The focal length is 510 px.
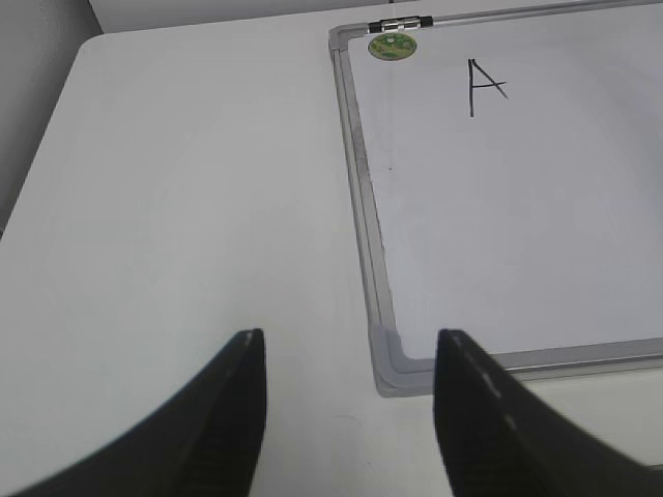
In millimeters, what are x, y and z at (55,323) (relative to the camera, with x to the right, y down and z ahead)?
(-213, 71, 396)

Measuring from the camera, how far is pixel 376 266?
1.332 ft

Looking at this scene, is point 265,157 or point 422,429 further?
point 265,157

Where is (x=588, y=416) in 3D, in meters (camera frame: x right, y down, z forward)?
(0.165, 0.119, 0.330)

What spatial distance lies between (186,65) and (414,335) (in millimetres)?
433

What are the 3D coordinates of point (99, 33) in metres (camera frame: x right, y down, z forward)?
(-0.328, -0.280, 0.728)

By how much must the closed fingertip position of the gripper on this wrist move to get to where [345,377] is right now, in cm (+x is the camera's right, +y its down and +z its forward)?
(0.7, 7.0, 23.5)

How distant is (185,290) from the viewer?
40.8 cm

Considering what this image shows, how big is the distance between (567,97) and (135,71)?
482 millimetres

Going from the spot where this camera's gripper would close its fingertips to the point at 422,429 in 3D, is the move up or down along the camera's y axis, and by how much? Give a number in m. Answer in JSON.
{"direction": "down", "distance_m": 0.096}

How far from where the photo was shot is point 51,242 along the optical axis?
0.45 m

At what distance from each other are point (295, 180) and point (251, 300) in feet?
0.44

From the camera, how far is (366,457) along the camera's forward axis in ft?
1.06

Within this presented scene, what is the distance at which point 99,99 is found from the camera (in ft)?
1.89

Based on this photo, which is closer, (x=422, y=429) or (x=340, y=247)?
(x=422, y=429)

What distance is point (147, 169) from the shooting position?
50.1cm

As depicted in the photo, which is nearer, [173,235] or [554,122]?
[173,235]

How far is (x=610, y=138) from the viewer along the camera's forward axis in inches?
18.80

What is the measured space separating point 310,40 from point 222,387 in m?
0.60

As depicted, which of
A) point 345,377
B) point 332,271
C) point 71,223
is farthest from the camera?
point 71,223

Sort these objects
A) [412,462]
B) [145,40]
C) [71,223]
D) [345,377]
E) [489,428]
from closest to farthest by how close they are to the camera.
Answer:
[489,428] → [412,462] → [345,377] → [71,223] → [145,40]

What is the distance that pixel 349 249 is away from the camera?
0.42 metres

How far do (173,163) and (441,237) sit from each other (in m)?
0.27

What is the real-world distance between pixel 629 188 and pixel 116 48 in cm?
59.6

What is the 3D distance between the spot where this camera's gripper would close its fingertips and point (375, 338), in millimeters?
251

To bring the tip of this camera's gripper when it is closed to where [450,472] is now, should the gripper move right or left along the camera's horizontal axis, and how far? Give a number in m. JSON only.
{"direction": "right", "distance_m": 0.022}

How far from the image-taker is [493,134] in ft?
1.61
